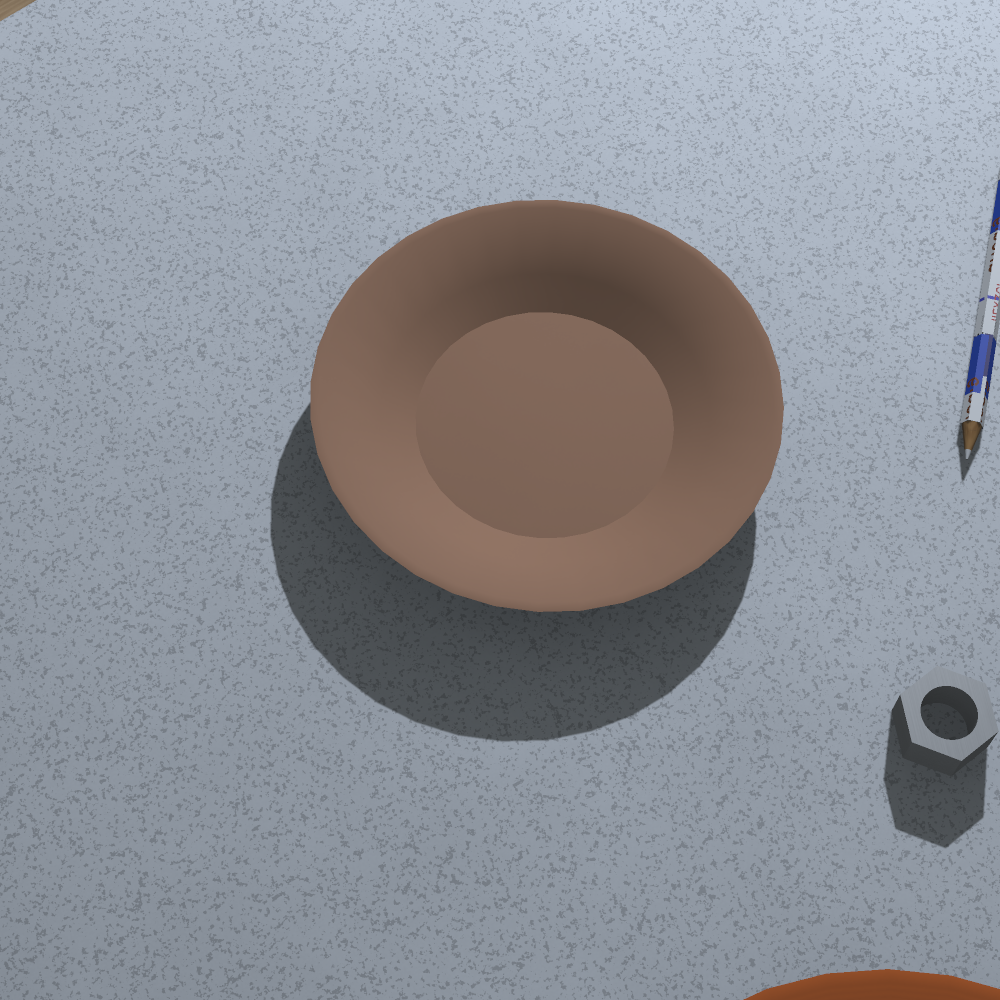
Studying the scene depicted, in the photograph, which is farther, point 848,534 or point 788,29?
point 788,29

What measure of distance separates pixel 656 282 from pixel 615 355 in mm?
27

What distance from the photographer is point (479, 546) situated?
0.61 metres

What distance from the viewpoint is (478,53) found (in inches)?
28.00

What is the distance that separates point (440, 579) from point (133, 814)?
0.11 m

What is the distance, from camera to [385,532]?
60.4 cm

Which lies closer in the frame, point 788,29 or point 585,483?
point 585,483

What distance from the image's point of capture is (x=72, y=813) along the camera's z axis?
58.4 centimetres

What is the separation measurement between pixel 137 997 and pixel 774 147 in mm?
349

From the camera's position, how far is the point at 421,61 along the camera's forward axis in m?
0.71

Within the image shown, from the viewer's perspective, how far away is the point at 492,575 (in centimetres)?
60.3

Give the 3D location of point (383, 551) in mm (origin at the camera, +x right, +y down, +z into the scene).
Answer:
(-34, 15, 600)

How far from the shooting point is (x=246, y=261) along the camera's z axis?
670 mm

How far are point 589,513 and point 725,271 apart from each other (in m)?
0.10

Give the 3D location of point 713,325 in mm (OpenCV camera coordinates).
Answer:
(67, -55, 645)

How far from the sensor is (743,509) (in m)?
0.61

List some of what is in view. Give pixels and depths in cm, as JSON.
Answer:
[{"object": "plate", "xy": [546, 405], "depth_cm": 64.3}]

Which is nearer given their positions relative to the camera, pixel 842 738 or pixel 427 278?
pixel 842 738
